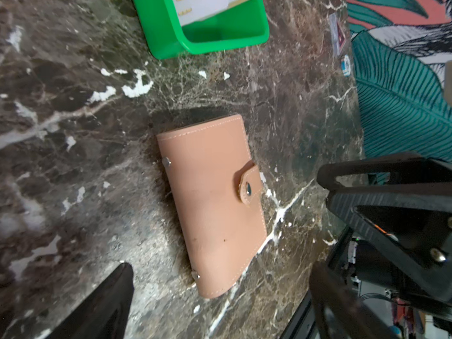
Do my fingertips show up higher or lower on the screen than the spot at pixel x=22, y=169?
lower
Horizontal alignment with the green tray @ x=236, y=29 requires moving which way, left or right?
right
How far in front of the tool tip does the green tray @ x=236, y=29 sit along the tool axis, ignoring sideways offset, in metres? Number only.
0.141
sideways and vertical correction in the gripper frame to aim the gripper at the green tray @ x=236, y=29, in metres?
right: 0.018 and up: 0.090
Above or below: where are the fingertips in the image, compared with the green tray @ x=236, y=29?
below
